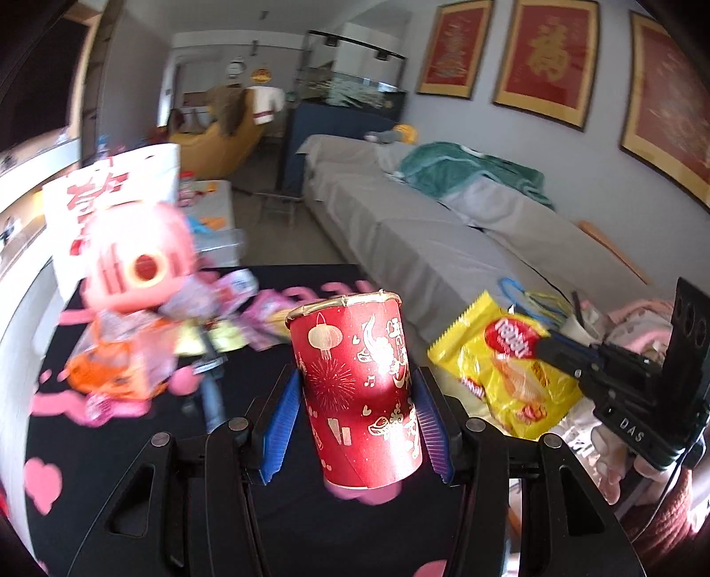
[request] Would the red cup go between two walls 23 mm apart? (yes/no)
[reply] no
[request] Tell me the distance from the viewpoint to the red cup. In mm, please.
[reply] About 103 mm from the camera.
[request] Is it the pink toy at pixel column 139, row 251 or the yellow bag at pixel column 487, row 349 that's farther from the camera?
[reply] That would be the pink toy.
